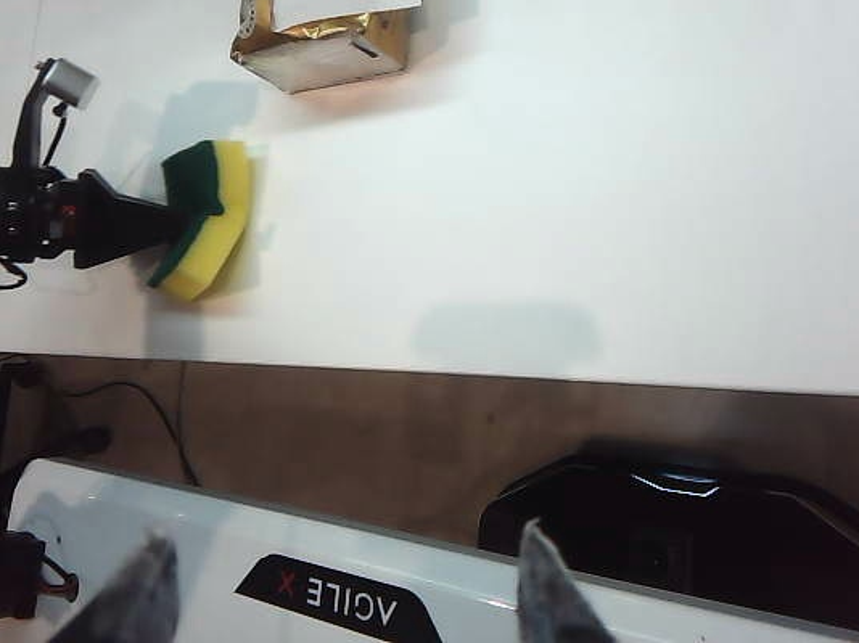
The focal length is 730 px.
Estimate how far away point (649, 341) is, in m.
0.326
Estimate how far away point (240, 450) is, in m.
1.543
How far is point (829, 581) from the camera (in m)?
0.817
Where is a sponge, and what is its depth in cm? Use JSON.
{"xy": [205, 176], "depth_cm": 49.4}
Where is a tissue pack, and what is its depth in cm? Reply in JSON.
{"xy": [354, 47], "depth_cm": 40.9}
